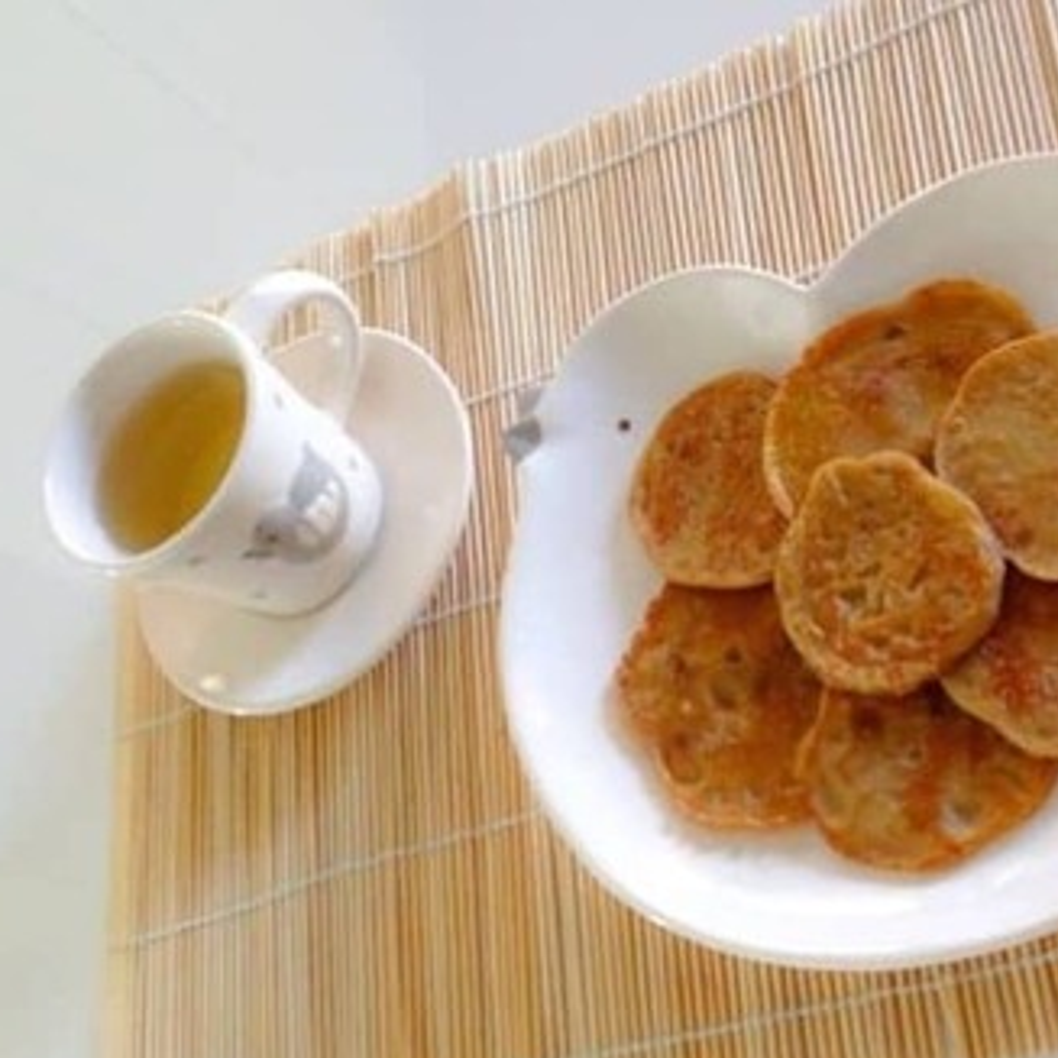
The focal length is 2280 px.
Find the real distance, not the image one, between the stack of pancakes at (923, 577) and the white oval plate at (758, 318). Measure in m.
0.110 meters
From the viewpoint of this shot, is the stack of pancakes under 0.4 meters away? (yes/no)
no
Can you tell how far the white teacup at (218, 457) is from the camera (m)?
0.674 meters
